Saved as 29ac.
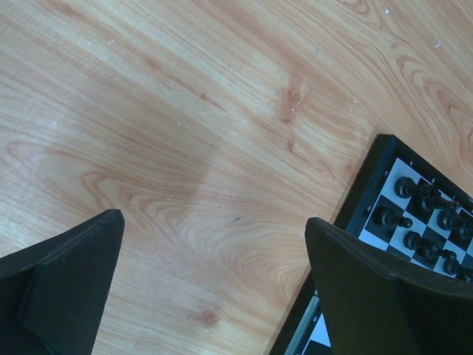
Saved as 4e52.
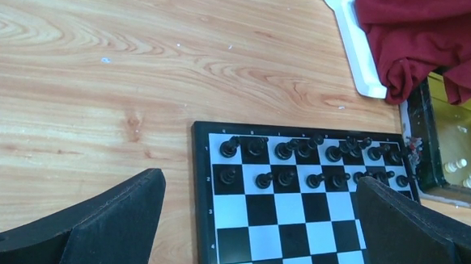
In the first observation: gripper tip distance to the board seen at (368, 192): 16 centimeters.
